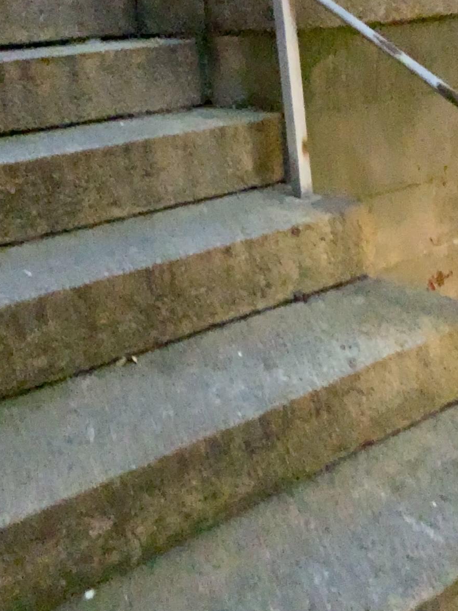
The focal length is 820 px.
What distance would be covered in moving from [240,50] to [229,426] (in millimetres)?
1136

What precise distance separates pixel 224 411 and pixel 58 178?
0.65 metres

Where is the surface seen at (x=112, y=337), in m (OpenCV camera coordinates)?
(-0.21, 0.06, 1.45)

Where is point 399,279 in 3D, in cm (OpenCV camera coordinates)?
(48, -7, 231)

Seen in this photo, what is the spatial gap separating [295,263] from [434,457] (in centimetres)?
48

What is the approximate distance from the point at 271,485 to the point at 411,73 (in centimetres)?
98

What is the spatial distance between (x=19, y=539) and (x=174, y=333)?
1.82 ft

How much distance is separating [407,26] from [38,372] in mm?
1381

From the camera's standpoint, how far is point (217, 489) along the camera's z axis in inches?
49.4

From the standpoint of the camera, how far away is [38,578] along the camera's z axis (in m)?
1.11

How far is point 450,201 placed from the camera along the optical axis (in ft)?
7.77

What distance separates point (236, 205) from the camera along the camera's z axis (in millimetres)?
1861

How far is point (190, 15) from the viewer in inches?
85.8

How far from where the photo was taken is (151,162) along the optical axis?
5.83 ft

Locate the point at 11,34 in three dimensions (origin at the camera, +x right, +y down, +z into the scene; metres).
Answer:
(-0.57, -0.72, 2.15)

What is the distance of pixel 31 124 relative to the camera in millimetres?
1893

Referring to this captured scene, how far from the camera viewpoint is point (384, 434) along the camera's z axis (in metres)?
1.48

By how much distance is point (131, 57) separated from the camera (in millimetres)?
2027
